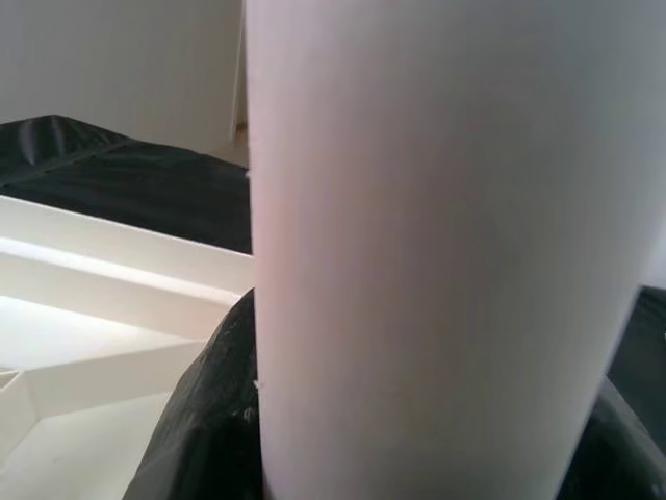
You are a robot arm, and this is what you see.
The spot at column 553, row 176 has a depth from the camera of 5 centimeters.
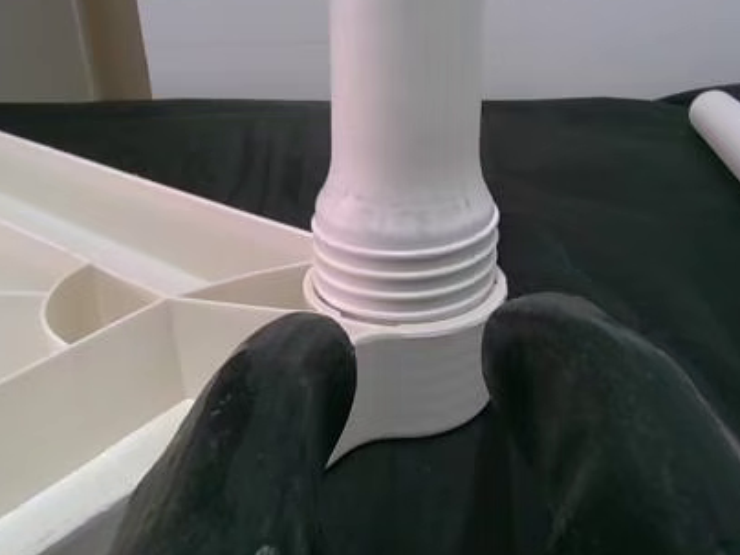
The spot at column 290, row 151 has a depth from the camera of 41 centimeters.
